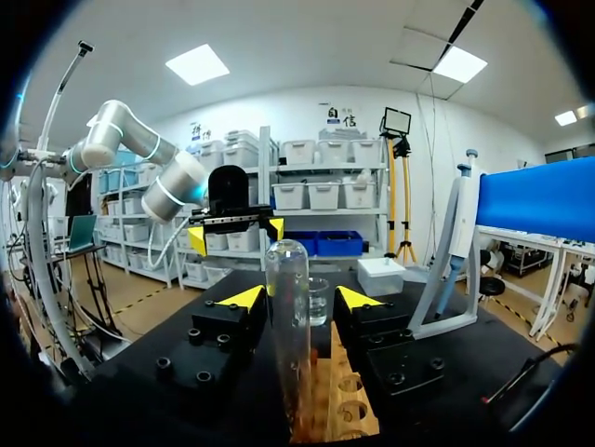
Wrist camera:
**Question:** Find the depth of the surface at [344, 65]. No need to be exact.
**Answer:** It's 1.8 m away.

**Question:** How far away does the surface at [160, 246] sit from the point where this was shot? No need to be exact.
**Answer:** 2.1 m or so.

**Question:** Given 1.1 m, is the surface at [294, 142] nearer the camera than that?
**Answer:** no

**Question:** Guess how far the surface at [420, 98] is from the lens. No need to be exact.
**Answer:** Depth: 2.1 m.

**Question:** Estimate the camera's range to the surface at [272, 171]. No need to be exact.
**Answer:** The camera is 1.8 m from the surface at [272, 171].

